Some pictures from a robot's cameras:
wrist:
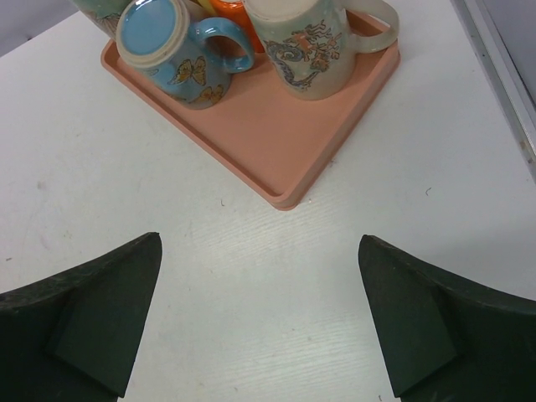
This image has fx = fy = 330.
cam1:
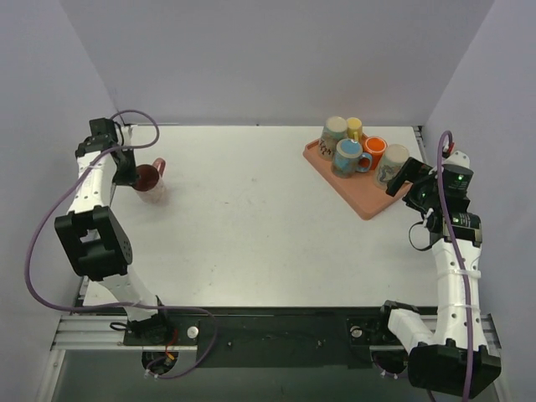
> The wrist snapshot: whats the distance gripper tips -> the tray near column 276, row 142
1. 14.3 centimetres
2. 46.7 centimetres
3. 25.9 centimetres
3
